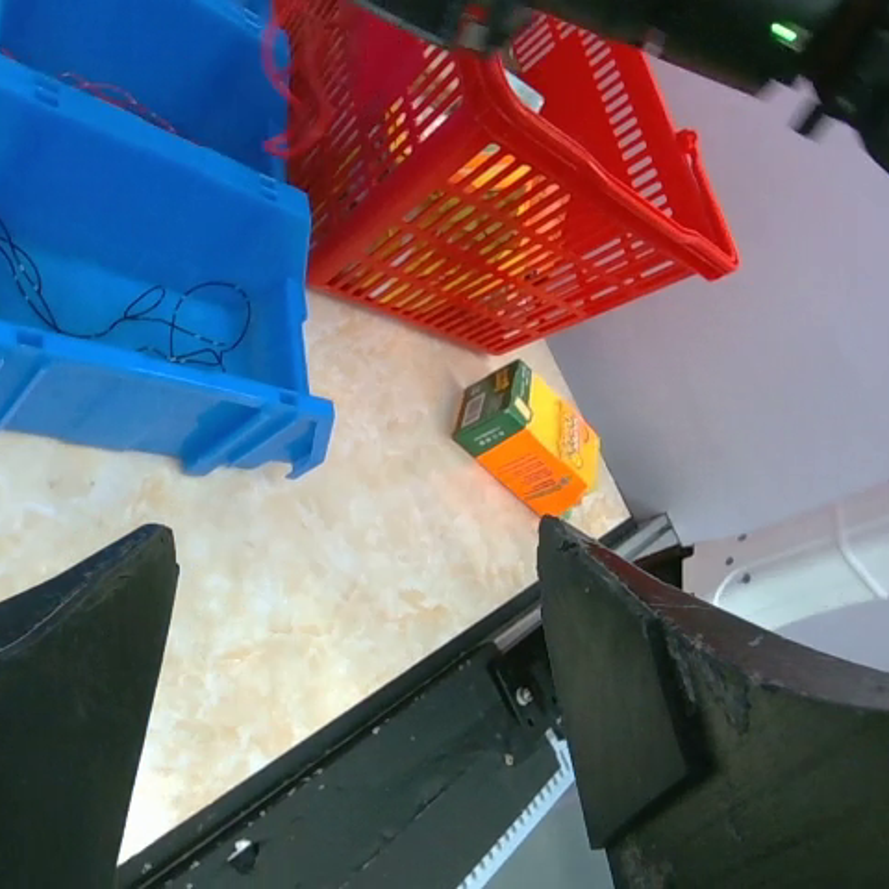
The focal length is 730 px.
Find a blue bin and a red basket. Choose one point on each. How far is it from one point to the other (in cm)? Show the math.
Blue bin: at (123, 212), depth ≈ 43.8 cm
Red basket: at (484, 221), depth ≈ 52.6 cm
Offset across the image ≈ 23.7 cm
Depth offset = 52.6 - 43.8 = 8.8 cm
Total distance = √(offset across the image² + depth offset²) = √(23.7² + 8.8²) = 25.3 cm
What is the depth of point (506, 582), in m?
0.633
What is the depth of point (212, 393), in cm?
36.7
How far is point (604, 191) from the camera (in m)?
0.483
